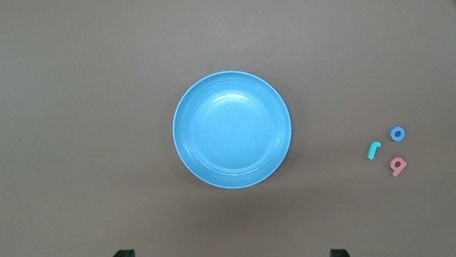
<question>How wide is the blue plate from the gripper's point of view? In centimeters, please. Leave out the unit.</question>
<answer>19.6</answer>
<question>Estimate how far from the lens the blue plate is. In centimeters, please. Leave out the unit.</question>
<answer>56.6</answer>
